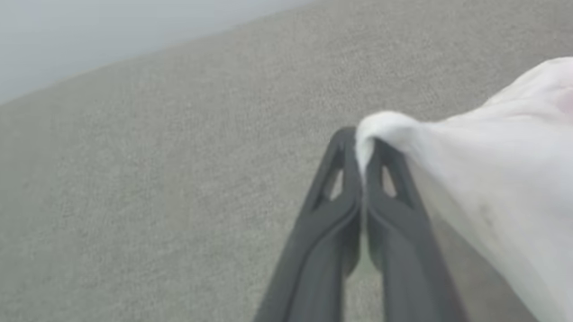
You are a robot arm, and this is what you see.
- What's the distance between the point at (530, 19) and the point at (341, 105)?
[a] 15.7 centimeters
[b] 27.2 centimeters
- a
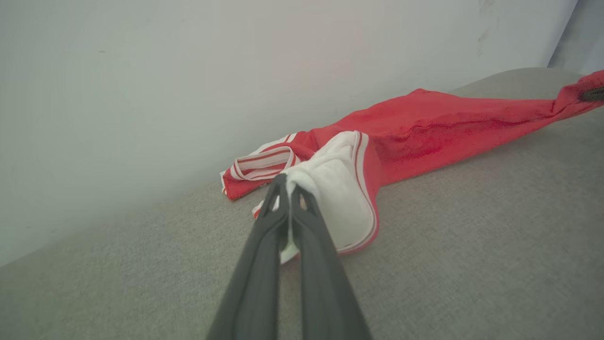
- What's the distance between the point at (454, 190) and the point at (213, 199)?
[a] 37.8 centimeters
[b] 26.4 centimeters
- b
